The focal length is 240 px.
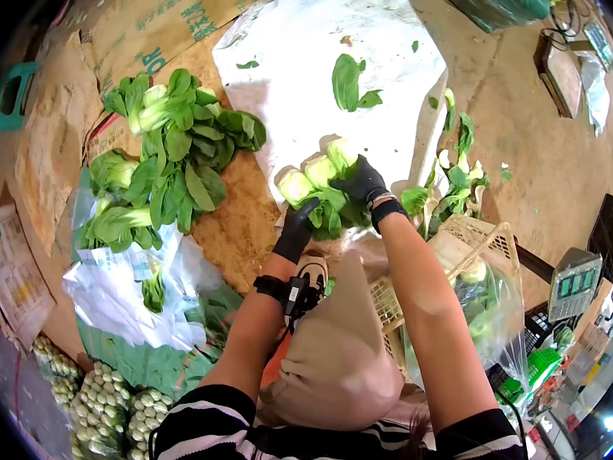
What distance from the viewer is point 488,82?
437mm

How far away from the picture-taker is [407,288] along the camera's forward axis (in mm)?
286

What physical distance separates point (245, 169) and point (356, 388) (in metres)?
0.463

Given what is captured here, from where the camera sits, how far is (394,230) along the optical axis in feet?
1.066

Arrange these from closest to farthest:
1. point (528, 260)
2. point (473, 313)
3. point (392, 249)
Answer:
point (392, 249), point (473, 313), point (528, 260)

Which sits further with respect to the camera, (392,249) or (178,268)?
(178,268)

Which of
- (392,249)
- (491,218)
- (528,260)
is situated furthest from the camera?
(491,218)

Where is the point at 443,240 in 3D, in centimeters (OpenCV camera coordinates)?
(29.1, 2.1, 44.2)

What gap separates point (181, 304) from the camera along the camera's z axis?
582mm

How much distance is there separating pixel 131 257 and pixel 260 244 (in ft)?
1.226

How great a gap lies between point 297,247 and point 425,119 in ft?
1.430

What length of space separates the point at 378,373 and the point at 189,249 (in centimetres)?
51.5

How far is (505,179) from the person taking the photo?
53.9 cm

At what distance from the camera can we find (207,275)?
1.843 feet

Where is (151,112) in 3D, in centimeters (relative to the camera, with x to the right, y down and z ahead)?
(-32.2, -23.7, 35.9)

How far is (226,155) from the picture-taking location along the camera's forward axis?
1.444 ft

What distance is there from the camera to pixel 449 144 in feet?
1.651

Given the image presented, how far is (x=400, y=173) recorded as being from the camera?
0.526m

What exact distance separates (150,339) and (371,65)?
95.5cm

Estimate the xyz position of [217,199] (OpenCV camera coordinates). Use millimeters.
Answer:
(-187, -65, 468)

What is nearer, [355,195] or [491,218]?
[355,195]

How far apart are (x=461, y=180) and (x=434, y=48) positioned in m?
0.365

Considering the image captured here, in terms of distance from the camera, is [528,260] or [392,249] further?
[528,260]
